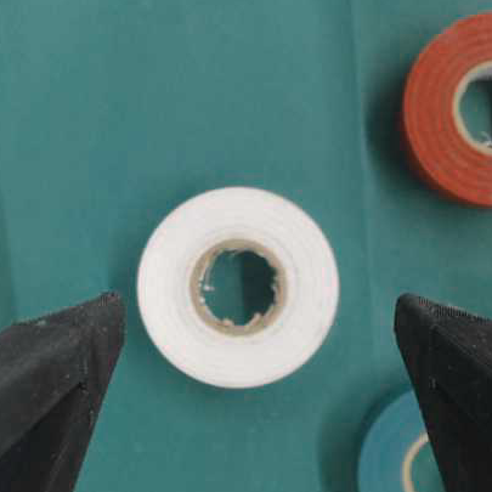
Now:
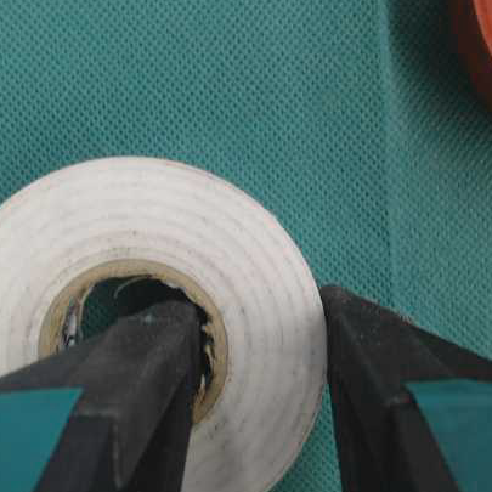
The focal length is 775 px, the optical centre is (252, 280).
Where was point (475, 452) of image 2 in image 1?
on the gripper
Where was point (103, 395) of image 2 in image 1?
on the gripper
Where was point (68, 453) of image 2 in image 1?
on the gripper
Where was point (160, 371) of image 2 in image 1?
on the gripper
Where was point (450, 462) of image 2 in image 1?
on the gripper
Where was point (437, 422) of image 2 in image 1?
on the gripper
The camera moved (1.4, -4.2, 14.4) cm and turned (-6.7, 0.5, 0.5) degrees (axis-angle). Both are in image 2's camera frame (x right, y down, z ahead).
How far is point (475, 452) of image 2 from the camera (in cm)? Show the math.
Same point in image 1: it moves with the camera, so can't triangulate
Estimated depth ≈ 7.8 cm
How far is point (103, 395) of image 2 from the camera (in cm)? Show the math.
Same point in image 1: it moves with the camera, so can't triangulate
Estimated depth ≈ 8.9 cm
